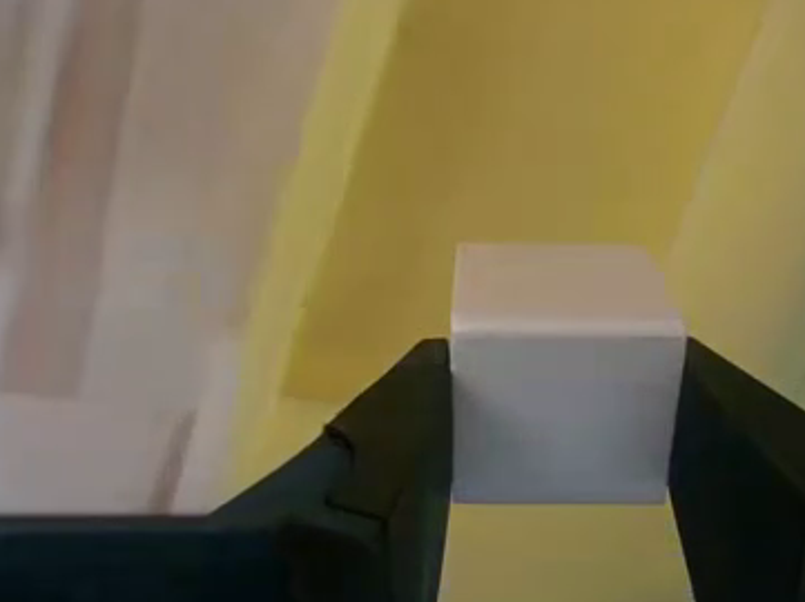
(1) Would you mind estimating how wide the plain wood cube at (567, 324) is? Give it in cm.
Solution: 2.9 cm
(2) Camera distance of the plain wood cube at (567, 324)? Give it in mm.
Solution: 94 mm
